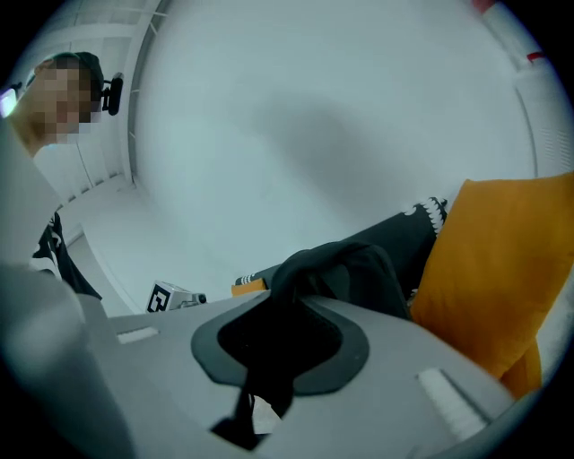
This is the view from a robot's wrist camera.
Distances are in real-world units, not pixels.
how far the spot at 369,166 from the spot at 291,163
The real-world distance between the spot at 369,166 and the spot at 291,163 is approximately 31.0 cm.
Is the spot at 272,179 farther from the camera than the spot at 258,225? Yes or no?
no
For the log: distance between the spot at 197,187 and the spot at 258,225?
Measured point to point, the spot at 197,187 and the spot at 258,225 are 57.7 cm apart.
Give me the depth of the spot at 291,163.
From the viewpoint of this photo, the spot at 291,163 is 54.8 cm away.
